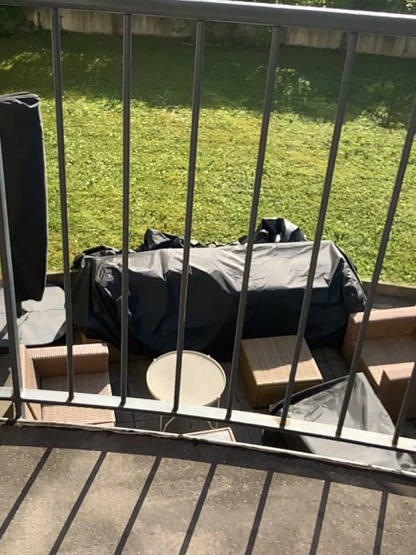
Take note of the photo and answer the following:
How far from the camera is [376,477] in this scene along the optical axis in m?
1.79

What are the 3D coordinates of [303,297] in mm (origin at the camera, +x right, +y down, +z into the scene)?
(195, 39, 1603)

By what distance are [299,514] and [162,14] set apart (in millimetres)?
1077

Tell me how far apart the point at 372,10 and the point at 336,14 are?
7 centimetres

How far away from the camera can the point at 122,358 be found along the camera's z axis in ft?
5.92

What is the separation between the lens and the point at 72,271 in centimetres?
163

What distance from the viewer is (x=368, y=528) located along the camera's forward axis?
170 cm

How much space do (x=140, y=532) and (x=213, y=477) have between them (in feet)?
0.70

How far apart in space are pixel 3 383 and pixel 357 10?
45.8 inches

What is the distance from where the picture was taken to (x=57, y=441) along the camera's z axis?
5.91 feet

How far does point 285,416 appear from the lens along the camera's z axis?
1883mm

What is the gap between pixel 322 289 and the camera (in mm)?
1599

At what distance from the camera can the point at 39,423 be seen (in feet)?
6.01

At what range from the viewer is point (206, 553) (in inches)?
63.6

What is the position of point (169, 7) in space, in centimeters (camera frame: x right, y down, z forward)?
(-6, -46, 131)

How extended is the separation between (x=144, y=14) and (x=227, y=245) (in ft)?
1.82

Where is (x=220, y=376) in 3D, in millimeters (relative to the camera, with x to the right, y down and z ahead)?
(29, 233, 1848)
